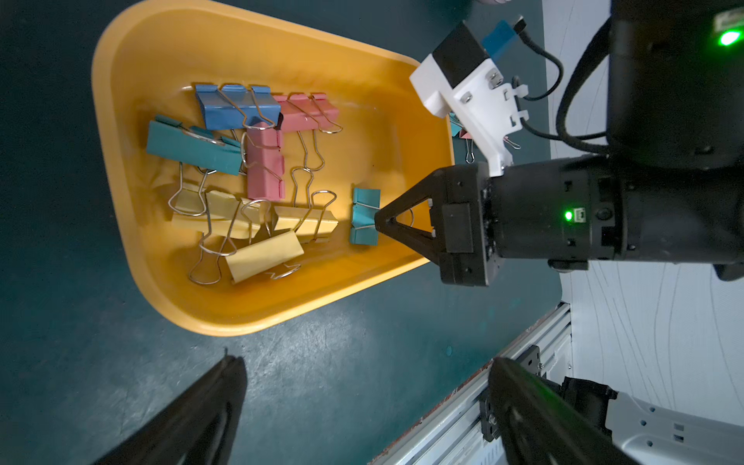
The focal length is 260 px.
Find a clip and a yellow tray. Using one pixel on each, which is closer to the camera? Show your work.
Clip: at (233, 107), depth ≈ 17.5 cm
Yellow tray: at (171, 44), depth ≈ 13.8 cm
Depths: 13.8 < 17.5
Answer: yellow tray
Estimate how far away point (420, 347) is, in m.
0.312
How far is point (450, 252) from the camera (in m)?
0.164
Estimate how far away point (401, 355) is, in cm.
29.3
